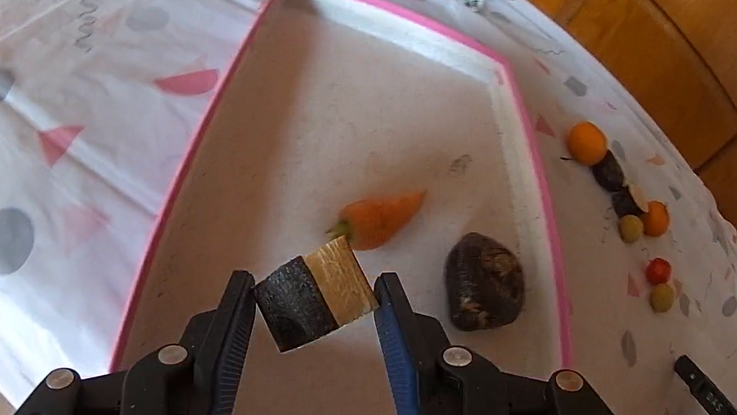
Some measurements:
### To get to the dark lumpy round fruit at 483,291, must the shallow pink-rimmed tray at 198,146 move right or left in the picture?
right

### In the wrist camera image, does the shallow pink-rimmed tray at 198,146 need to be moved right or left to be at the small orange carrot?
right

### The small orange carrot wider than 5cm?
No

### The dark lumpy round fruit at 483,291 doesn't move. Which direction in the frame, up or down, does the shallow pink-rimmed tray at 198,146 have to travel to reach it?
down

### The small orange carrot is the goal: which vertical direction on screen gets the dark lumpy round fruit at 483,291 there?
up

